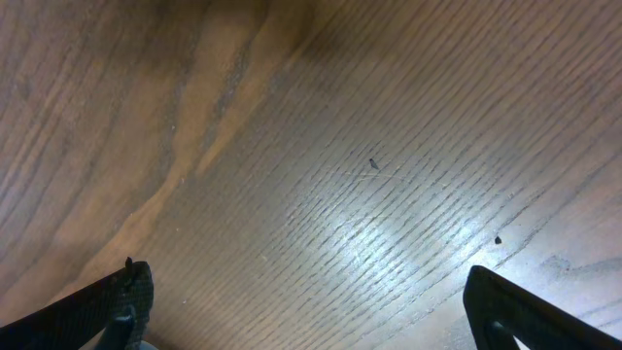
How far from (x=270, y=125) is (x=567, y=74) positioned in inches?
5.69

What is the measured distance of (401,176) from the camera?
17.0 cm

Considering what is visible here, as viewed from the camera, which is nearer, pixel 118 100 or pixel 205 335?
pixel 118 100

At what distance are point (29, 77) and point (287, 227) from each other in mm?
161

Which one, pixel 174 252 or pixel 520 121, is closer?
pixel 520 121

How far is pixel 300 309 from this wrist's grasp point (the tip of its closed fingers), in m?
0.123

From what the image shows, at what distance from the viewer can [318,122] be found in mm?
164

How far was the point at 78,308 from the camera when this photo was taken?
0.066 metres

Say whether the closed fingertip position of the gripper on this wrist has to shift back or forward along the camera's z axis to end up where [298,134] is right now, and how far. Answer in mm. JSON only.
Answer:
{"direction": "forward", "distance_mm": 72}

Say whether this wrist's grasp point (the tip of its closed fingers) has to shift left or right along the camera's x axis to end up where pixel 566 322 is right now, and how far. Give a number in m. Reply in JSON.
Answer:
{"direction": "right", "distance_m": 0.052}

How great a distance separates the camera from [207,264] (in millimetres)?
200

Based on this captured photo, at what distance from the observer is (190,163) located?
0.177 meters

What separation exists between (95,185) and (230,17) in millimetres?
127

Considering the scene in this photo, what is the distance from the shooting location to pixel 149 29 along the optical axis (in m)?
0.154

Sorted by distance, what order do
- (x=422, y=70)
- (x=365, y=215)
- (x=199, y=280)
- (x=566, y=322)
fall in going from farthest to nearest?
(x=199, y=280), (x=365, y=215), (x=422, y=70), (x=566, y=322)

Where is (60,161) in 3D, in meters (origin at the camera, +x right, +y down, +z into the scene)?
(-0.145, -0.007, 0.183)

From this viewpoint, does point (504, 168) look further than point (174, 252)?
No

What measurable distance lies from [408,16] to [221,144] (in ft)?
0.370

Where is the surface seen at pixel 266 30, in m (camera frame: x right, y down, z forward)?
(-0.020, -0.068, 0.150)

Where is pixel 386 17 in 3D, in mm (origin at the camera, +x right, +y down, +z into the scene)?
(36, -72, 145)

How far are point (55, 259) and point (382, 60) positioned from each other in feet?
0.783

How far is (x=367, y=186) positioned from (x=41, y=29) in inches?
7.35

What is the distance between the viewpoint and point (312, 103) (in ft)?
0.526

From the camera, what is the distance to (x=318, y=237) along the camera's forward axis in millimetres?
186

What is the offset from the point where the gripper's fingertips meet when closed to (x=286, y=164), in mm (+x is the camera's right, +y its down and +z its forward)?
(-12, -40, 78)

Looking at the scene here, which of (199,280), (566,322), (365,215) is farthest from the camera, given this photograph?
(199,280)

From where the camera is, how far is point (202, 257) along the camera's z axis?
0.198 meters
